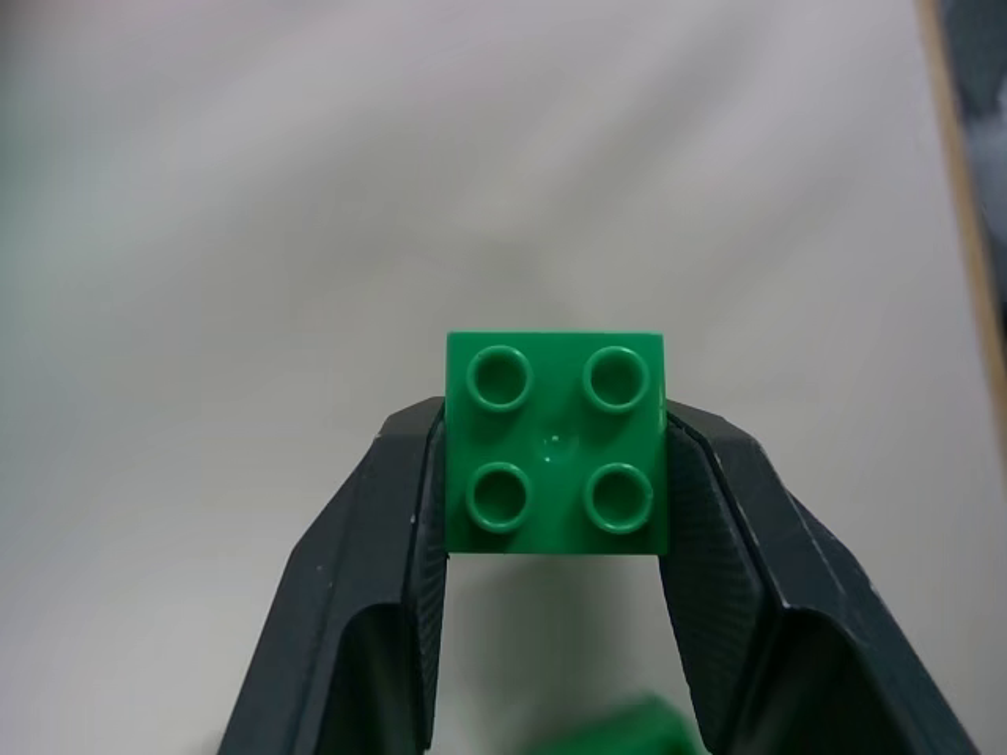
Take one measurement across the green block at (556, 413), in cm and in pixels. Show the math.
True span ≈ 3.1 cm
Opposite edges: (556, 331), (556, 554)
Span in pixels = 554 − 331 = 223 px
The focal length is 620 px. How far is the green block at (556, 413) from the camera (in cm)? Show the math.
Depth = focal length × true span ÷ span in pixels = 620 × 3.1 ÷ 223 = 8.6 cm
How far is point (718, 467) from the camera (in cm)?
7.5
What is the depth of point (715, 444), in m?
0.078
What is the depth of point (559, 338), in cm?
8.9
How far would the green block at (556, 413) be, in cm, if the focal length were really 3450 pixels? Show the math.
Depth = focal length × true span ÷ span in pixels = 3450 × 3.1 ÷ 223 = 48.0 cm
